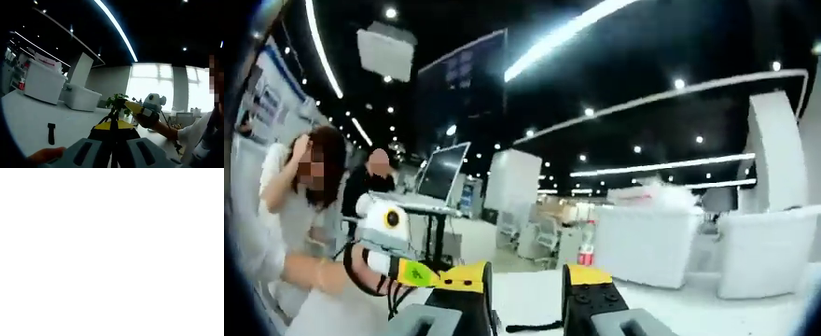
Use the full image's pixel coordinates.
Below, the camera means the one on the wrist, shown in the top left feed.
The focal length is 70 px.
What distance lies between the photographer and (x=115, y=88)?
10.801 feet

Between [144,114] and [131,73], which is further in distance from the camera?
[131,73]

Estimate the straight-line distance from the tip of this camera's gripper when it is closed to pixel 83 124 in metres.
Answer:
0.345

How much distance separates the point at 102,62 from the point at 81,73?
134.6 centimetres

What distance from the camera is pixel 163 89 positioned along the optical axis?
2.054m

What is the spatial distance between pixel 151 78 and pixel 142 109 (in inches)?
100.45

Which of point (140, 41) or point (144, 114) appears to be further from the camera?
point (140, 41)

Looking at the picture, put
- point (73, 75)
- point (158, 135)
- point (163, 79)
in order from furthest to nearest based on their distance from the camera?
point (73, 75)
point (163, 79)
point (158, 135)

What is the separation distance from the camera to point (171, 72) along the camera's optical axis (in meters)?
2.004

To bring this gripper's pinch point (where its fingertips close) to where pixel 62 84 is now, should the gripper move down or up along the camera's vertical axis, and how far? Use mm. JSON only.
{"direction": "up", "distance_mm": 55}

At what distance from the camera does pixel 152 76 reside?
2.438m

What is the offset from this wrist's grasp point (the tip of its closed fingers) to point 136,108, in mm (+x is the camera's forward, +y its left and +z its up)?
(113, -78, -28)

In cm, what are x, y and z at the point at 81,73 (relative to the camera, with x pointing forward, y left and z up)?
(267.9, 130.1, 46.1)

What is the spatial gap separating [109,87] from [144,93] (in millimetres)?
1709

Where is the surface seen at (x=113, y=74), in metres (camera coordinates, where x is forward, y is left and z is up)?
(3.701, 0.085, 0.537)

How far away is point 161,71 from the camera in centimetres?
224.9

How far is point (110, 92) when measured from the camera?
3369 millimetres

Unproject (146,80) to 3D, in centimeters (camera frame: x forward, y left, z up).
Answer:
(256.8, -115.3, 20.2)

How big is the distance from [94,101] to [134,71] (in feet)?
8.534

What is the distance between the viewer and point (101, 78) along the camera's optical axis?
412.4 cm

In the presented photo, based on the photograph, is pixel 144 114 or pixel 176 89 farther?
pixel 176 89

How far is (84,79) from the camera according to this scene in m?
2.783

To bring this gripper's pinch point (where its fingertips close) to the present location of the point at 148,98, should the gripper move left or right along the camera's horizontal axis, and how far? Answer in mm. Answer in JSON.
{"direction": "right", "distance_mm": 138}

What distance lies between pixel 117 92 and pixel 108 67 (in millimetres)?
1672

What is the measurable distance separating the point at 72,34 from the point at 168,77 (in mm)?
3605

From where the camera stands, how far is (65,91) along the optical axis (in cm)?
70.6

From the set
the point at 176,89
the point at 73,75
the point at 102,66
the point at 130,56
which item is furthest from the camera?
the point at 102,66
